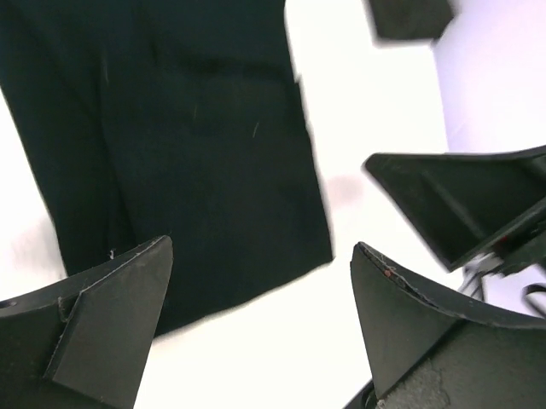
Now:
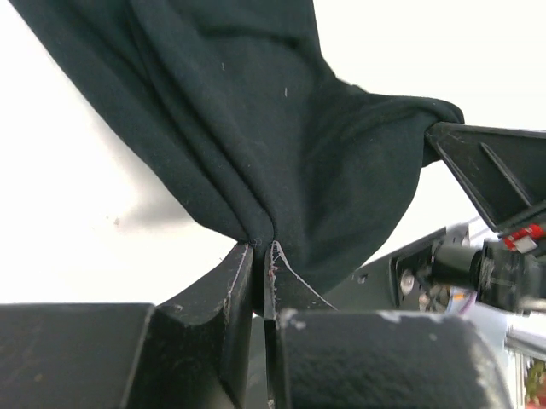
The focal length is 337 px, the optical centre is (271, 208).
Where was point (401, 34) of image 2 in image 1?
[351, 174]
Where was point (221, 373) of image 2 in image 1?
on the gripper
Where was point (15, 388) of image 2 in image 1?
on the gripper
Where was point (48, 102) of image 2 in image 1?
out of view
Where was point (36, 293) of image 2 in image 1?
out of view
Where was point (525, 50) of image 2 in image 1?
[475, 139]
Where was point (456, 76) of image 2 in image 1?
hidden
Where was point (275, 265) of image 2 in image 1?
on the gripper
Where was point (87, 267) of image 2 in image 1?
out of view
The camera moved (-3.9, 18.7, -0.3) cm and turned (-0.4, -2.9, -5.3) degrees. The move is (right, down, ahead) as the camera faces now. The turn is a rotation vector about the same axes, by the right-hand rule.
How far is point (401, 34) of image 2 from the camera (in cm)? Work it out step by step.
Match in image 1: (351, 174)
Lens distortion: small
With the camera's turn undone = (351, 174) rotated by (0.4, 2.9, 5.3) degrees = (372, 180)
Disparity in y = 180 − 34 = 146 px
Pixels from centre = 180 − 208 = -28 px
Depth = (focal length × move down − pixels from centre × move ahead) ÷ disparity = (337 × 18.7 − (-28) × (-0.3)) ÷ 146 = (6301.9 − 8.4) ÷ 146 = 6293.5 ÷ 146 = 43.1 cm
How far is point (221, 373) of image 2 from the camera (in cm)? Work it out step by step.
Match in image 1: it moves with the camera, so can't triangulate
Depth ≈ 6.0 cm
